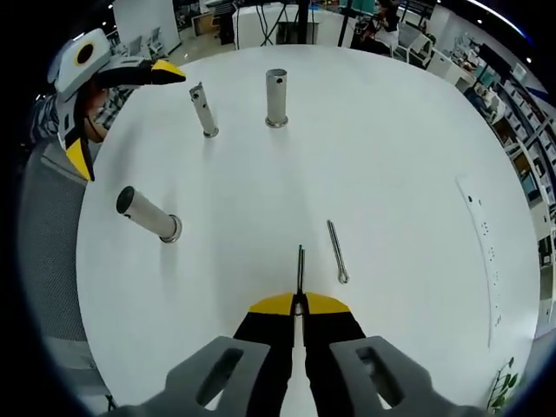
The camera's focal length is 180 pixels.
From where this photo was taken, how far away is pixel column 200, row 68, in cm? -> 26.8 centimetres
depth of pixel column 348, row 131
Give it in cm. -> 19.4 centimetres
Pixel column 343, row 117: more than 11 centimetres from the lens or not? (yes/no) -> yes
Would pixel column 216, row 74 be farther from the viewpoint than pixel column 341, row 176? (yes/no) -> yes
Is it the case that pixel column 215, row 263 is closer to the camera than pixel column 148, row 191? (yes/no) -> yes
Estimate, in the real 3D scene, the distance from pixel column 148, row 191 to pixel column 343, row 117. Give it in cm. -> 24.6 centimetres
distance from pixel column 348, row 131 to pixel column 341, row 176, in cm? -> 6.9 centimetres
